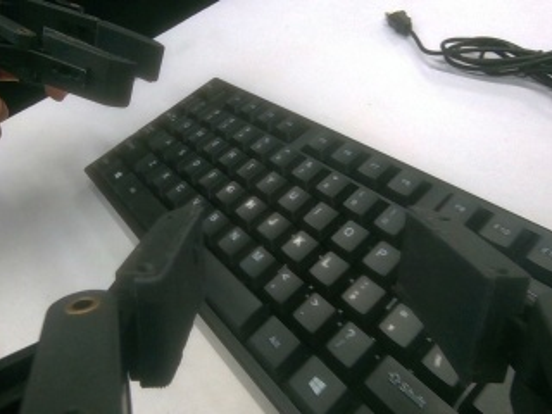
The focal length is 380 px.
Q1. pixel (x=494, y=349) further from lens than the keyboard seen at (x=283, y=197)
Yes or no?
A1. no

